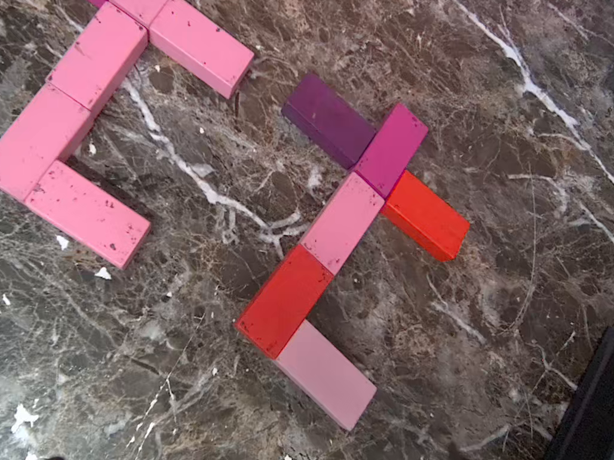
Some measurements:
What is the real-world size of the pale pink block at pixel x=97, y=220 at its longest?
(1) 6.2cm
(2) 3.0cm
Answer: (1) 6.2cm
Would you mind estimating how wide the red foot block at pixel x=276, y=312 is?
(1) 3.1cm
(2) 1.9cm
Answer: (1) 3.1cm
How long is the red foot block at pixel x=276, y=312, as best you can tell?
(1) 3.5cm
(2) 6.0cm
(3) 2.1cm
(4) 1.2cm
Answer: (2) 6.0cm
